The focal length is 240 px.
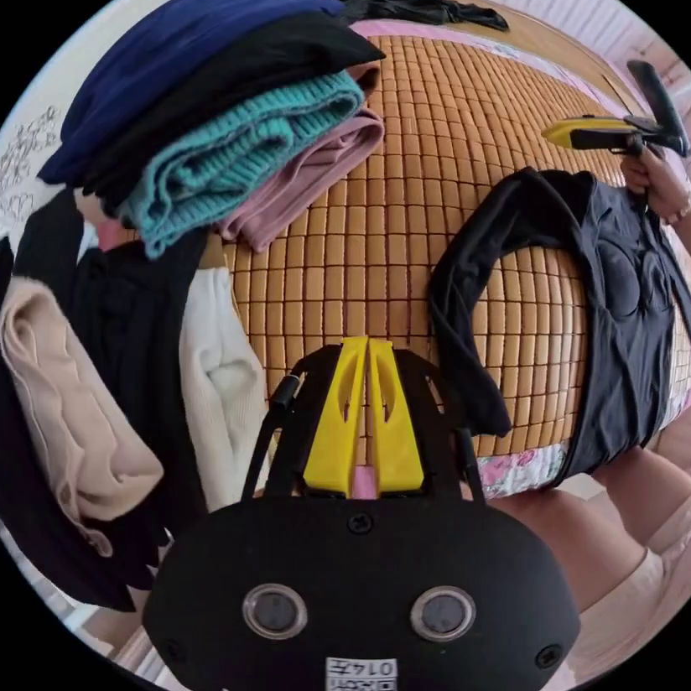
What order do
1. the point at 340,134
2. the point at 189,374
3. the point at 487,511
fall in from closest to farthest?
1. the point at 487,511
2. the point at 189,374
3. the point at 340,134

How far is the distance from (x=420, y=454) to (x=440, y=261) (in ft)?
0.76

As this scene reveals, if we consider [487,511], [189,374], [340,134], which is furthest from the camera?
[340,134]

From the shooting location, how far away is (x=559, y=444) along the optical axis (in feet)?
0.81

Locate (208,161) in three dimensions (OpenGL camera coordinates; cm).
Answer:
(-11.3, 14.3, -13.5)

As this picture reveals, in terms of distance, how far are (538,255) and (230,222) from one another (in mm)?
397

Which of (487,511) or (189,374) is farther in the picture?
(189,374)

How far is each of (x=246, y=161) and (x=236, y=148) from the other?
0.062ft

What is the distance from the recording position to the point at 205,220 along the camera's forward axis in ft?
0.59

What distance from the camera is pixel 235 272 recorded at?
279 mm

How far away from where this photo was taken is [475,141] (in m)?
0.23

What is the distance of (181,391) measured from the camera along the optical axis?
0.545 feet

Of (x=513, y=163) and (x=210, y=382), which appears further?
(x=513, y=163)

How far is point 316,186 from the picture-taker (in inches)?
9.90

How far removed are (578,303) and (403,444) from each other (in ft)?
1.18

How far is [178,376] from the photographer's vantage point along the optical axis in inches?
6.55

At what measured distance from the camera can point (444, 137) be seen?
236 mm

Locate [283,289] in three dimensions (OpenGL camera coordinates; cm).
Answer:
(-7.4, 6.6, -27.2)

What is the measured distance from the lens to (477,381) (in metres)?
0.23

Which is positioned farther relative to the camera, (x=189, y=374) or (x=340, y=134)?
(x=340, y=134)

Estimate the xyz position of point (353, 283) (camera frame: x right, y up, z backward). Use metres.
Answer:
(0.008, 0.070, -0.261)

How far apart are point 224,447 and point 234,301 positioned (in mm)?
175

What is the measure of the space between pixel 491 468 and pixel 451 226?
32.5cm
